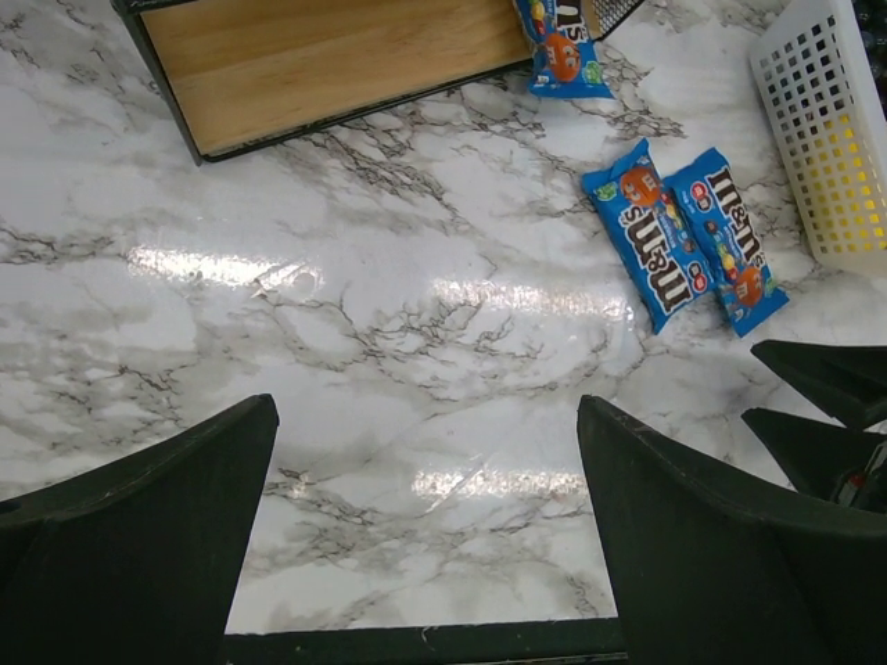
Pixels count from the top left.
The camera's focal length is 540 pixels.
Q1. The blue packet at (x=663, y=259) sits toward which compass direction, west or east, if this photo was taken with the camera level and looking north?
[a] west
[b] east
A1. [b]

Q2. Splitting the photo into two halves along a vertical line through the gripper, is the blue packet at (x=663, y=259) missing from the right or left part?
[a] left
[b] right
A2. [a]

